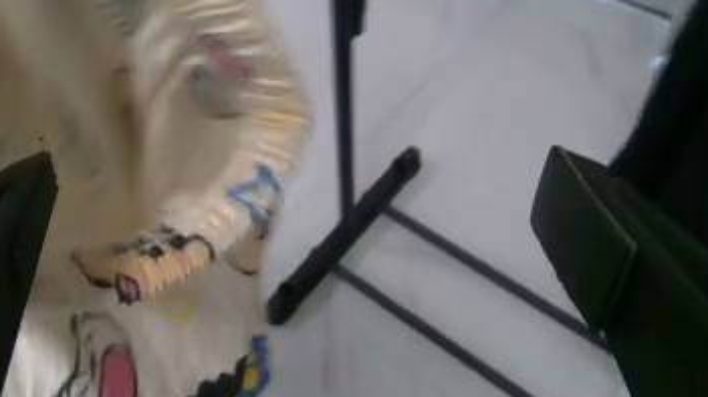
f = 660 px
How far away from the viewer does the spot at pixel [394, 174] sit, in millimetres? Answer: 1171
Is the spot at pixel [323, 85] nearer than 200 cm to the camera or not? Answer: Yes
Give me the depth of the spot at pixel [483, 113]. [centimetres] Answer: 128.4
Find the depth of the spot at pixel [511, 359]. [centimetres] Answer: 103.1
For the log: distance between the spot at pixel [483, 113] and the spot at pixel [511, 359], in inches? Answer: 18.7
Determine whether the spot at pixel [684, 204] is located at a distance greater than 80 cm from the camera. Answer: No
